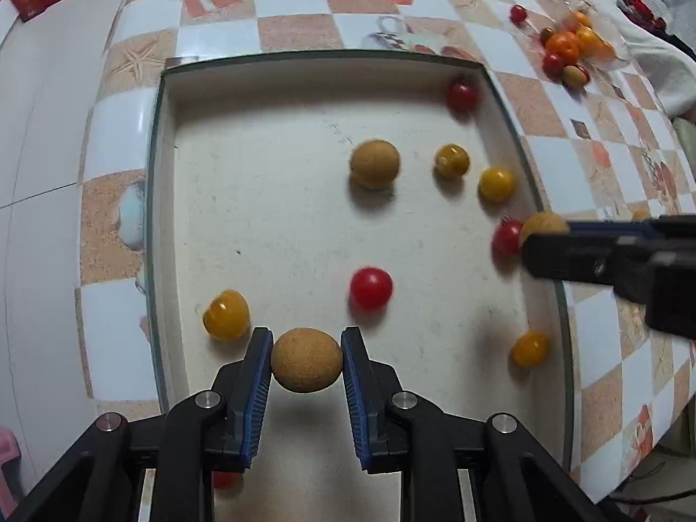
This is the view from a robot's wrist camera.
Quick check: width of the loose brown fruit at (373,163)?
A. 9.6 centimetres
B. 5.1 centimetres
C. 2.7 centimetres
C
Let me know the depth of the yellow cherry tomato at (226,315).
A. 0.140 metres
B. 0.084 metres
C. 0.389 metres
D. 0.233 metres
A
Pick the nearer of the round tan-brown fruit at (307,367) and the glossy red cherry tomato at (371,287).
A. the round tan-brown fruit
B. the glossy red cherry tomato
A
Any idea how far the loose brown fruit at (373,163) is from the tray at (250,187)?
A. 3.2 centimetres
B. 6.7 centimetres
B
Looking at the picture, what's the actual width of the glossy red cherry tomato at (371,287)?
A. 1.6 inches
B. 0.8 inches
B
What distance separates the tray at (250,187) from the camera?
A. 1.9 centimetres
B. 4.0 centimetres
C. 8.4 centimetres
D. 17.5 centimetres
D
